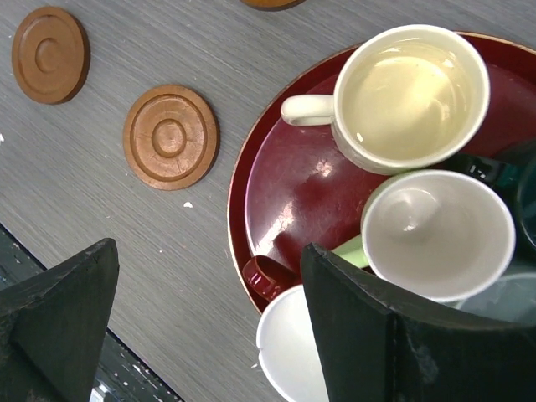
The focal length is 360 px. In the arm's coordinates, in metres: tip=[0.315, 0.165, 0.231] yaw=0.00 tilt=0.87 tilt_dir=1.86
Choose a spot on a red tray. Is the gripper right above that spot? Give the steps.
Red tray: pixel (300, 190)
Going straight down, the gripper lands at: (283, 212)
Error right in the picture ≈ 0.016 m
Error up in the picture ≈ 0.022 m
Picture right, in the arm's axes = (cos(yaw), sin(yaw)) = (cos(0.00), sin(0.00)) = (1.000, 0.000)
Picture up, in the arm's axes = (-sin(yaw), cos(yaw)) = (0.000, 1.000)
Move = error right × picture right + error up × picture up = 0.016 × (1.000, 0.000) + 0.022 × (0.000, 1.000) = (0.016, 0.022) m
Target = tip + move = (0.315, 0.165) + (0.016, 0.022) = (0.331, 0.187) m
Distance to move = √(0.016² + 0.022²) = 0.027 m
Lined up (within 0.02 m)? 0.027 ≥ 0.02, so no
